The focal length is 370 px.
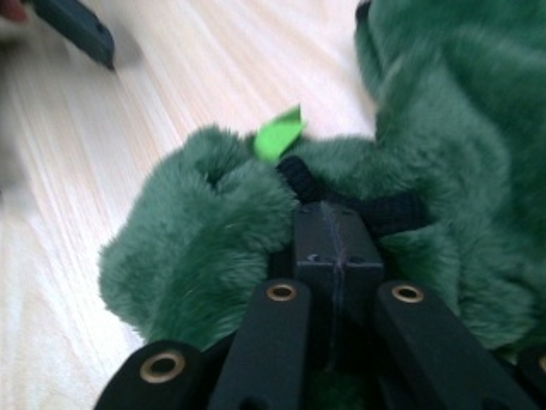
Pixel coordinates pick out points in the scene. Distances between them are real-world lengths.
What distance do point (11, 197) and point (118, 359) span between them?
0.095 m

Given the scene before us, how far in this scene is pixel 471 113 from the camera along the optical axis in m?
0.085

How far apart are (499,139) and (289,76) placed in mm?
108

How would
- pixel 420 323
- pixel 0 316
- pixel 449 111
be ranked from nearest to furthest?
pixel 420 323 → pixel 449 111 → pixel 0 316

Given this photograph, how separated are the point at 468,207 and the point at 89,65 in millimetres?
201

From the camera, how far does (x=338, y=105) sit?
15.6 cm

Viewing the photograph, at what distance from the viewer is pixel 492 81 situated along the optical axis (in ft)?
0.276

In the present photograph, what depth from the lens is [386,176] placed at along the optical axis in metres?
0.092

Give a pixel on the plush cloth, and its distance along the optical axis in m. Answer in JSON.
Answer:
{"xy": [480, 128], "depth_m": 0.082}

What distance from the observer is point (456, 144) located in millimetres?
84

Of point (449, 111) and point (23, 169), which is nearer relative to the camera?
point (449, 111)

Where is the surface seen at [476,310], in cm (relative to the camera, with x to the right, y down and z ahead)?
(4.5, 2.3, 7.9)

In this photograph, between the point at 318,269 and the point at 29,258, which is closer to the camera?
the point at 318,269

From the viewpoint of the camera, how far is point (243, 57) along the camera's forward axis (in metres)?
0.181

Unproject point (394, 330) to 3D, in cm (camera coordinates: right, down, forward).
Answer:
(2.1, 2.1, 6.2)

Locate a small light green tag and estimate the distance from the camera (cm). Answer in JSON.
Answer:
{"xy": [280, 132], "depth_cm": 11.2}

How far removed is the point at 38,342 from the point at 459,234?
0.142m

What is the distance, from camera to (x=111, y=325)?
0.131 m

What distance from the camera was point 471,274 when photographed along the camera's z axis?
8.0cm
